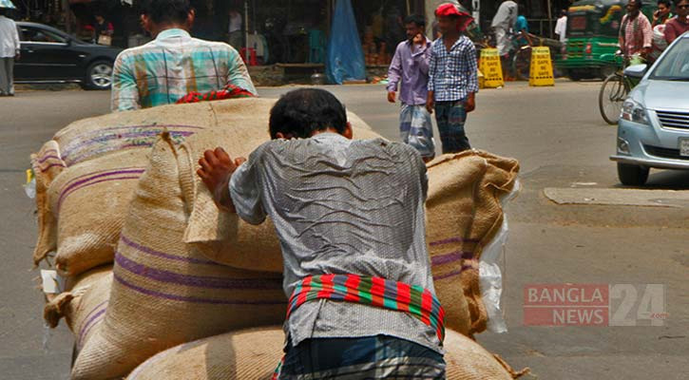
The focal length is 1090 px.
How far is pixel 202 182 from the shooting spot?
330cm

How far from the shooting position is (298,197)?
2.81 m

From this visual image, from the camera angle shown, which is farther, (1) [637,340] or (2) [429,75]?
(2) [429,75]

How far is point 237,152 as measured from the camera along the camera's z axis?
11.6ft

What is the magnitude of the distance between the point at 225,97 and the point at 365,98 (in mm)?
15896

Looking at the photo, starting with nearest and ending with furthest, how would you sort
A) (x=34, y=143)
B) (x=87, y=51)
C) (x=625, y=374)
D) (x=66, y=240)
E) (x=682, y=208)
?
1. (x=66, y=240)
2. (x=625, y=374)
3. (x=682, y=208)
4. (x=34, y=143)
5. (x=87, y=51)

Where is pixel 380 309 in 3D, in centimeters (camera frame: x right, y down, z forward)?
(9, 29, 266)

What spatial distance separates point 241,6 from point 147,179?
2314 cm

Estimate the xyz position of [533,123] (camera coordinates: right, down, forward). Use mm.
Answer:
(2715, -948, 15703)

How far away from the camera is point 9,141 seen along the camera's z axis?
1379 centimetres

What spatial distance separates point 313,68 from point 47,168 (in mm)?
21238

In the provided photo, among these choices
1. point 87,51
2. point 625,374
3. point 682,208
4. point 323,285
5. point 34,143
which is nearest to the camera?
point 323,285

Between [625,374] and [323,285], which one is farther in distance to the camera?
[625,374]

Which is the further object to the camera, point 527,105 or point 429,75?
point 527,105

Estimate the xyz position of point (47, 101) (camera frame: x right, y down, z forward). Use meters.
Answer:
(-5.50, -1.65, 20.30)

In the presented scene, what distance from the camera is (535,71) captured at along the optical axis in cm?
2305

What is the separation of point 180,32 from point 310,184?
2.43 m

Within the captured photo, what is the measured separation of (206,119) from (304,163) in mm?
1497

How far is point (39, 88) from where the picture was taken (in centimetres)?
2395

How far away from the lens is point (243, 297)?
3471 millimetres

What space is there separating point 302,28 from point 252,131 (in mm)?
23070

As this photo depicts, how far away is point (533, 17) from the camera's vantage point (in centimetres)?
3086

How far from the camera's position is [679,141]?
32.5 ft
